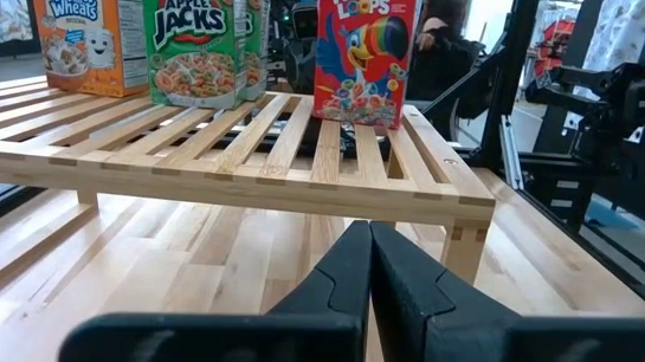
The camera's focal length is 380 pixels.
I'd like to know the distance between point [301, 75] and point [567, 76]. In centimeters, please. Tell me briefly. About 51.0 centimeters apart.
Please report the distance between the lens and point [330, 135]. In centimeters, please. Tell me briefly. 27.0 centimeters or so.
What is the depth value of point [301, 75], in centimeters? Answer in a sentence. I'd say 49.7 centimeters.
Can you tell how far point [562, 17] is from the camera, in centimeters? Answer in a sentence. I'd say 362.3 centimeters.
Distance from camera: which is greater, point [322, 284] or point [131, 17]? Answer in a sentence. Point [131, 17], it's more distant.
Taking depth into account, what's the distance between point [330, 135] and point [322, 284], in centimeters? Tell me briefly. Approximately 20.9 centimeters.
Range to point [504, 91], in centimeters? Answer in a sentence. The depth is 71.1 centimeters.
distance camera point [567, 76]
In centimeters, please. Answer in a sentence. Its depth is about 67.4 centimeters.
